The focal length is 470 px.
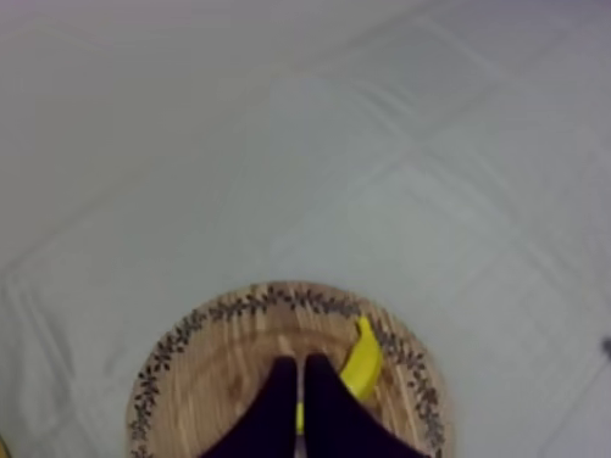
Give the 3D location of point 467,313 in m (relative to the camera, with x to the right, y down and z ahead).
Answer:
(0.179, 0.093, 0.493)

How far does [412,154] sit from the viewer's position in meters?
0.603

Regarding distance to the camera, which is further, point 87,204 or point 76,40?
point 87,204

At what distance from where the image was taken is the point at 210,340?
48.8cm

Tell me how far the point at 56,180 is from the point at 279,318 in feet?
0.983

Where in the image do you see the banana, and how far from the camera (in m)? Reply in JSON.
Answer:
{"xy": [364, 361], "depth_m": 0.459}

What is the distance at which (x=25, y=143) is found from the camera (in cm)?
42.4

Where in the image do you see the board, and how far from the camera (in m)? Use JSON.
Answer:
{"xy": [201, 367], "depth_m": 0.476}

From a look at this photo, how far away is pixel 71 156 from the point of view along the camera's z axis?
19.01 inches

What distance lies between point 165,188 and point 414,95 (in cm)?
37.0

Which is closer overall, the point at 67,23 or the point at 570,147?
the point at 67,23

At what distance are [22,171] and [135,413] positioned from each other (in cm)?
29.0

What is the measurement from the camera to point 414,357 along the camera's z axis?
473 millimetres

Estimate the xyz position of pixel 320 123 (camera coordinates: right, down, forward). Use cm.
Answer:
(2.1, -14.8, 65.1)

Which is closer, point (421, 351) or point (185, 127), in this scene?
point (421, 351)

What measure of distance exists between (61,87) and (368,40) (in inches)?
18.47

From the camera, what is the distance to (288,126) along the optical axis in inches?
25.41

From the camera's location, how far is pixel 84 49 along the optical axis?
1.355 ft

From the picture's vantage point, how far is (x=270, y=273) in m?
0.540
